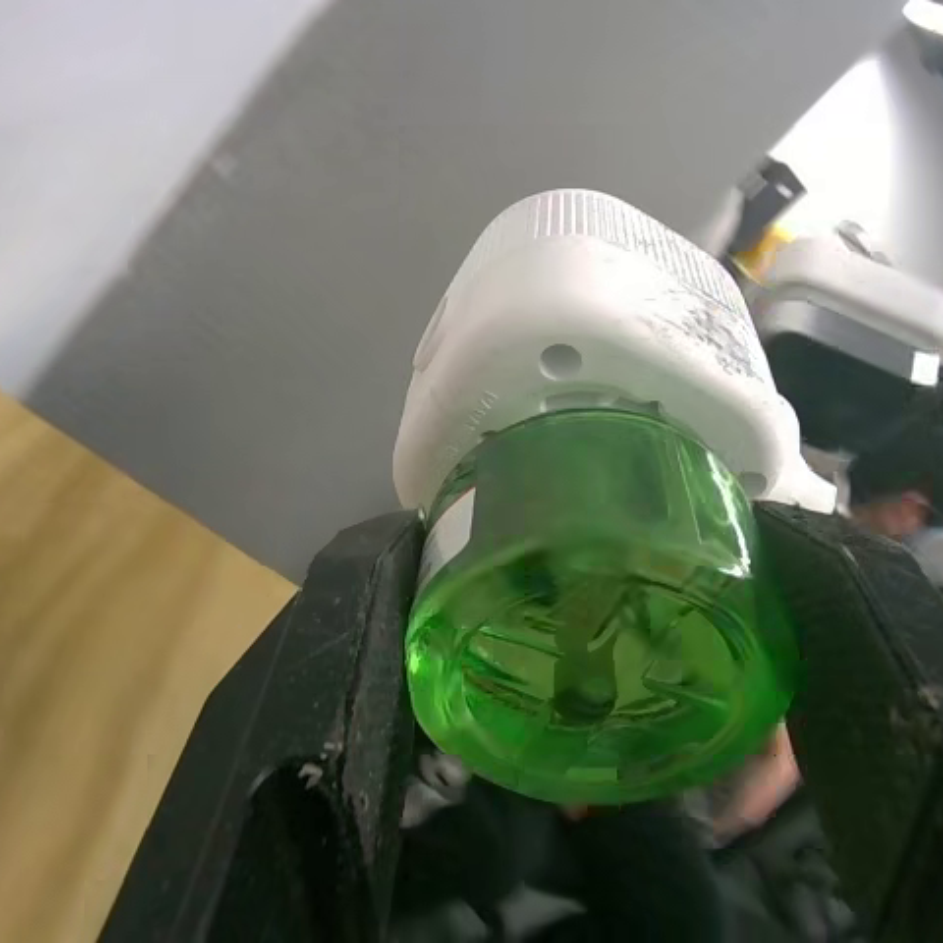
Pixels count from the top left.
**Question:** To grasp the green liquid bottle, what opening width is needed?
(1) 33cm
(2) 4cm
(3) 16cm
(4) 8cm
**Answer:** (2)

